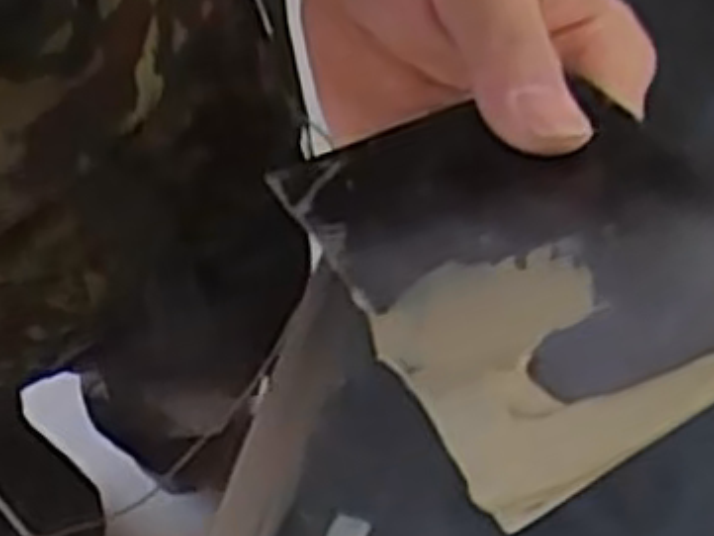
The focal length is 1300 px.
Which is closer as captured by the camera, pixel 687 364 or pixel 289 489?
pixel 687 364

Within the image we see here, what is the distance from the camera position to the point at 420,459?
37.8 centimetres

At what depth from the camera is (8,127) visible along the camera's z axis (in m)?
0.418

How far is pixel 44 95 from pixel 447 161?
171 mm

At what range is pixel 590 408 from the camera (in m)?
0.227

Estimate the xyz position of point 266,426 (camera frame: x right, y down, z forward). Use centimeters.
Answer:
(-2.9, 5.0, 40.7)

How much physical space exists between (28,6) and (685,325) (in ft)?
0.730

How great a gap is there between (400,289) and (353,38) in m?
0.105

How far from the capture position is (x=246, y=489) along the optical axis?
15.41 inches

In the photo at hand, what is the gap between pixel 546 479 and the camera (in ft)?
0.728

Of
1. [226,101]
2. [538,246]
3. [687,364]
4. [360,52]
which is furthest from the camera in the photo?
[226,101]

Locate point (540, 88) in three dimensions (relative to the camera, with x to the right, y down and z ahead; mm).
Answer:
(40, -39, 284)

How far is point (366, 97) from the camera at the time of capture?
1.136 feet

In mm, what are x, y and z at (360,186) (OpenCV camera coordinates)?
(1, -19, 305)

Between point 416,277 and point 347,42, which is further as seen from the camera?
point 347,42

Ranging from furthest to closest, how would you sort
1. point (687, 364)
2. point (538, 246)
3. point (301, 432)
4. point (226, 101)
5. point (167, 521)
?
point (167, 521) → point (226, 101) → point (301, 432) → point (538, 246) → point (687, 364)

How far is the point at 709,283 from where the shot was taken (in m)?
0.244

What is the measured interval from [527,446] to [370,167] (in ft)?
0.338

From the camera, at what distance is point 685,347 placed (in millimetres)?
235

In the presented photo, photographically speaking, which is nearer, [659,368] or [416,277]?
[659,368]

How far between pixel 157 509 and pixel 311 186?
100.3cm

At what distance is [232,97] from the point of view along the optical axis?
611mm
